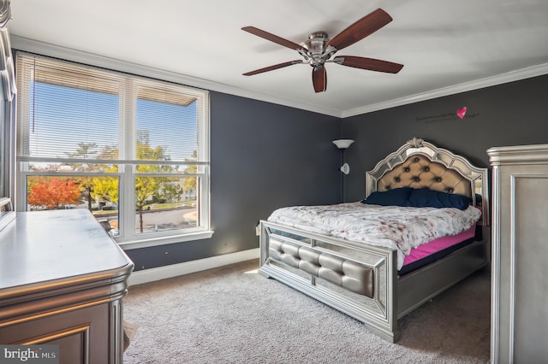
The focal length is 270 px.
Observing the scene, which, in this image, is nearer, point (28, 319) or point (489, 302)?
point (28, 319)

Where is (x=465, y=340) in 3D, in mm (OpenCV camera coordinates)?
(1330, 1104, 1858)

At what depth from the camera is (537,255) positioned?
1228 millimetres

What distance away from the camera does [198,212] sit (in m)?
3.38

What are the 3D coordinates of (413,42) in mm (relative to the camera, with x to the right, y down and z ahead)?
(1226, -1233, 2355)

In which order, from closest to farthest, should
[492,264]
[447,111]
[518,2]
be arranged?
1. [492,264]
2. [518,2]
3. [447,111]

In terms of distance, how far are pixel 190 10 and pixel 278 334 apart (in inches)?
95.4

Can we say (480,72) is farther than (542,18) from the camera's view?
Yes

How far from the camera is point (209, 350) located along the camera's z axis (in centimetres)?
177

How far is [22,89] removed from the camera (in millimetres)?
2359

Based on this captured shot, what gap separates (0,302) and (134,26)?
227 cm

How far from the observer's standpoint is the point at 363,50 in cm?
252

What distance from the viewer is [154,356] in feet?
5.62

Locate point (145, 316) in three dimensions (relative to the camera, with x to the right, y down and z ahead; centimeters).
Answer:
(-105, 110, 219)

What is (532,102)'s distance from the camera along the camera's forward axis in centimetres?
296

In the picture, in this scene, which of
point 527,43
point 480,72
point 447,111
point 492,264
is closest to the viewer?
point 492,264

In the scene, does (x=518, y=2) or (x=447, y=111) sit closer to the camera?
(x=518, y=2)

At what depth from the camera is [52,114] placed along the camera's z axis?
2.47 metres

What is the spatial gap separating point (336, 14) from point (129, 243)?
9.32 feet

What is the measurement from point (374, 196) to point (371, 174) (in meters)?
0.56

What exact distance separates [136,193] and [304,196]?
244cm

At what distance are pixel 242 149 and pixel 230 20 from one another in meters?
1.78

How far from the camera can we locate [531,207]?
1.24 metres
